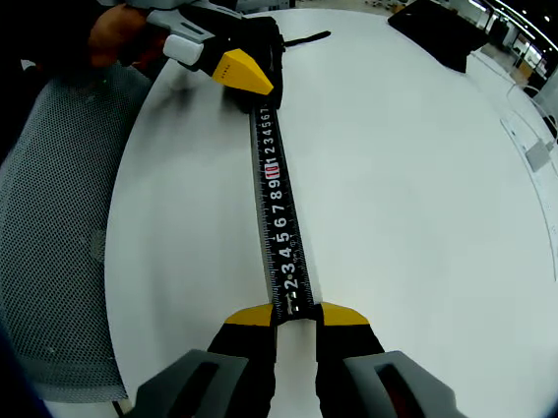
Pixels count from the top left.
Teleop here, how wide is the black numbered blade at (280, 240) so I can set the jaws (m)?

about 0.02 m

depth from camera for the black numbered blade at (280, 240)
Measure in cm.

about 12 cm

